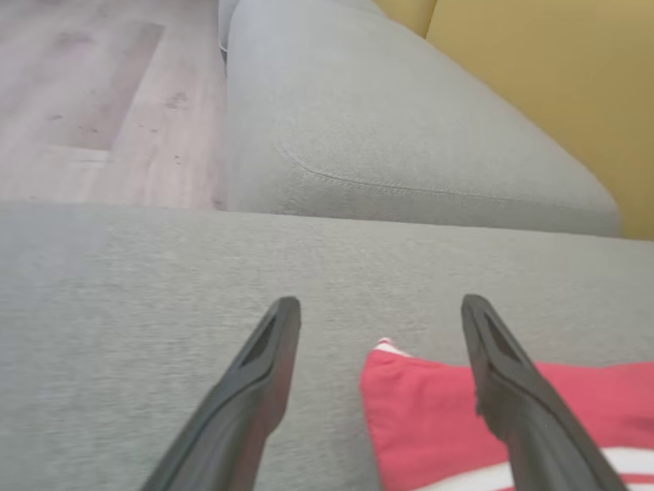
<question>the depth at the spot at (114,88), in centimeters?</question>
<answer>The camera is separated from the spot at (114,88) by 130.5 cm.</answer>
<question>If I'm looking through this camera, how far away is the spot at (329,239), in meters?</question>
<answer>Seen from the camera, the spot at (329,239) lies at a depth of 0.291 m.</answer>
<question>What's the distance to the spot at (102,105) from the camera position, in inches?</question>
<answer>The depth of the spot at (102,105) is 47.5 in.</answer>
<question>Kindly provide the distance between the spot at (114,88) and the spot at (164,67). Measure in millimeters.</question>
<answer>The distance of the spot at (114,88) from the spot at (164,67) is about 281 mm.</answer>
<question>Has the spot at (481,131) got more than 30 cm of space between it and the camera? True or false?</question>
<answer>true</answer>
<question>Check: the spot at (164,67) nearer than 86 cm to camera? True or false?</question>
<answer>false</answer>
